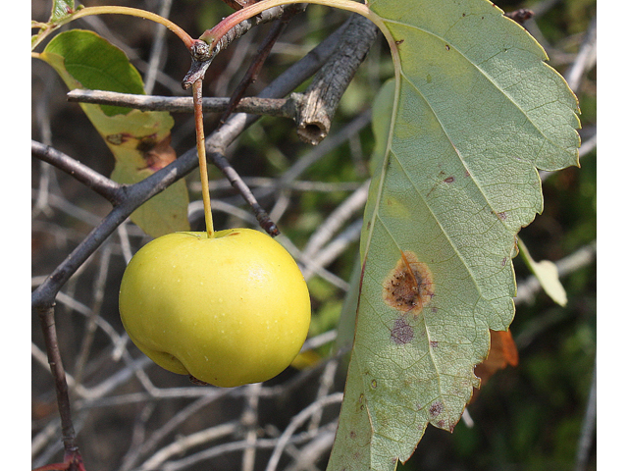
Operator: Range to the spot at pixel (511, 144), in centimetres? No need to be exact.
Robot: 12 cm
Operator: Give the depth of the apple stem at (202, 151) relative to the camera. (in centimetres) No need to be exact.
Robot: 12 cm
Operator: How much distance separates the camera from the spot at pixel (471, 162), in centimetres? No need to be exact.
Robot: 12 cm
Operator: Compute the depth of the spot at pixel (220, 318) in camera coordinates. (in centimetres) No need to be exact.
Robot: 11 cm
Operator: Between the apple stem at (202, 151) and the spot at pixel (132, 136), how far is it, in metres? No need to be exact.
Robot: 0.04 m
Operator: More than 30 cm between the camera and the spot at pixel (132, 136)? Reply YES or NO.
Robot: NO
